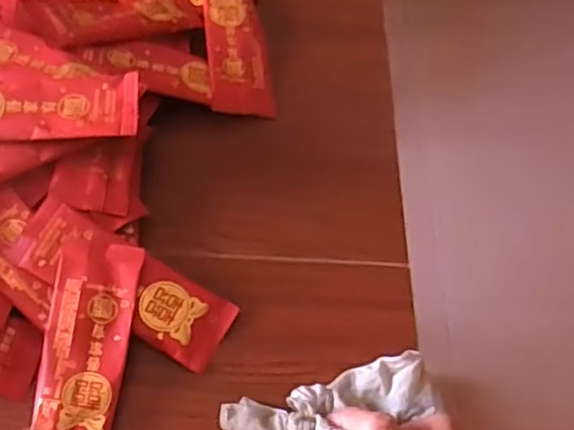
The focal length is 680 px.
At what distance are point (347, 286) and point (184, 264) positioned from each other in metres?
0.105

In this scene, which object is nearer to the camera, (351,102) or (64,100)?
(64,100)

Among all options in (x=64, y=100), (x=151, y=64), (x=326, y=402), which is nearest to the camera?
(x=326, y=402)

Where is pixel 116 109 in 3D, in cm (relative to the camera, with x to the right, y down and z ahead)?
(-10.6, -6.5, 41.8)

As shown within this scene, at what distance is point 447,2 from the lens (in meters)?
1.485

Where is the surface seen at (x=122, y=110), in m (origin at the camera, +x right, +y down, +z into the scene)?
(-0.101, -0.064, 0.416)

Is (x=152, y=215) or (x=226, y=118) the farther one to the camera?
(x=226, y=118)

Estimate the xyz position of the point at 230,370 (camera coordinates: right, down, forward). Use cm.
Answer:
(-3.4, 9.2, 39.7)

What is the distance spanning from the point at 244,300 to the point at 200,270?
1.32 inches

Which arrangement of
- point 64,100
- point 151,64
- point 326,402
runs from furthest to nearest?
point 151,64 > point 64,100 > point 326,402

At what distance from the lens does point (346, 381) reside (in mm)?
402

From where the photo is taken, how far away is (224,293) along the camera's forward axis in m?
0.420

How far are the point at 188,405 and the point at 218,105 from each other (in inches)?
8.49

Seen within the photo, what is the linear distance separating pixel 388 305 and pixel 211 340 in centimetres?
11.4

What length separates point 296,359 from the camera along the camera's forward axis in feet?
1.330

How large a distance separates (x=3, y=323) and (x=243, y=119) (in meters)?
0.225

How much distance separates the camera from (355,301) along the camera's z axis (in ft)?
1.417

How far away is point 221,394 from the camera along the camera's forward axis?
0.389 m

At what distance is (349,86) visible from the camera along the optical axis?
0.523 m

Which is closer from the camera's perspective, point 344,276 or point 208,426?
point 208,426

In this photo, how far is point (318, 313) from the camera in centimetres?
42.4

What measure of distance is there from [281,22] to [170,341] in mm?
279

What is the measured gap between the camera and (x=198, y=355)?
39.7 centimetres
